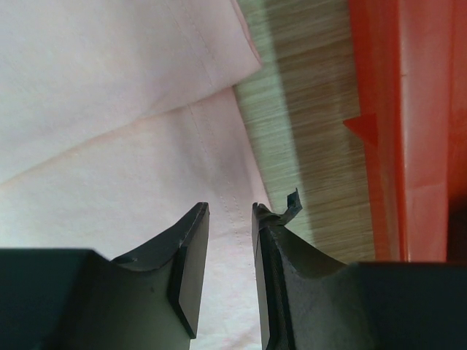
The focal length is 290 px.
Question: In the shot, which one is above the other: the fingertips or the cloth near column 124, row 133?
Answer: the cloth near column 124, row 133

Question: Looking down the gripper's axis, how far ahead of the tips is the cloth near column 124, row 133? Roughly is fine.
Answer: 33mm

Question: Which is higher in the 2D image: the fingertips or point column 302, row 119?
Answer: point column 302, row 119

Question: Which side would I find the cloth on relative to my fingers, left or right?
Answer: left

